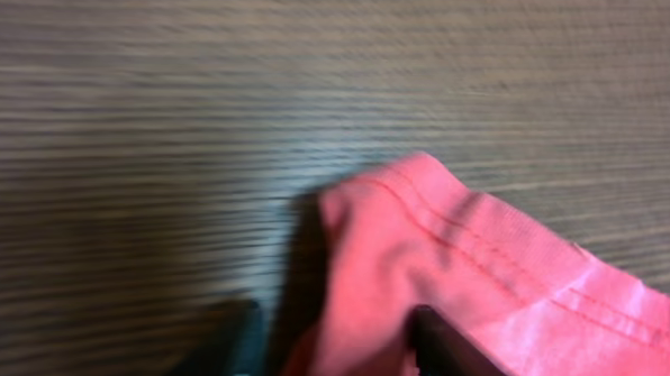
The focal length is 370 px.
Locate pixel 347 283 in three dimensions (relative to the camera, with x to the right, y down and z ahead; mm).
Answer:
(4, 27, 103)

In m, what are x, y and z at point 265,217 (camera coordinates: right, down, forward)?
(-0.021, 0.009, 0.110)

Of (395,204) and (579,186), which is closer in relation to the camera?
(395,204)

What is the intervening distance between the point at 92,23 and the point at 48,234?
6.0cm

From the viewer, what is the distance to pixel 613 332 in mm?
128

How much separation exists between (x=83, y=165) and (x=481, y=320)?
0.125m

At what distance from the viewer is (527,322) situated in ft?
0.391

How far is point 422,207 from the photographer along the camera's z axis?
0.116 metres

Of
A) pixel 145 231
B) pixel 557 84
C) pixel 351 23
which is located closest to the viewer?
pixel 145 231

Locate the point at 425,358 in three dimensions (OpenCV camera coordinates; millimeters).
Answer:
(20, 37, 78)

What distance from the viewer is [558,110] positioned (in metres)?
0.146

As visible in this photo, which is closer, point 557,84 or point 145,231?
point 145,231

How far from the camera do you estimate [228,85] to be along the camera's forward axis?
0.113 metres

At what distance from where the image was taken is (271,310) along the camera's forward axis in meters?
0.107

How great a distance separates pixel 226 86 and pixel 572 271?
132mm

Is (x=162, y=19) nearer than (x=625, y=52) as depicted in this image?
Yes

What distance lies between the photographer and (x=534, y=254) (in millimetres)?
122

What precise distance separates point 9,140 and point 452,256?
0.421 ft

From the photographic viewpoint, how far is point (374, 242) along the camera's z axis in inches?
4.25

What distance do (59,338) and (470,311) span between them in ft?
0.376

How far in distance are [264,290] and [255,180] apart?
0.107 feet

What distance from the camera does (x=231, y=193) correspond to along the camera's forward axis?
0.356 feet

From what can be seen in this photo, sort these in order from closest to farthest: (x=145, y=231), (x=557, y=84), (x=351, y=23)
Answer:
1. (x=145, y=231)
2. (x=351, y=23)
3. (x=557, y=84)
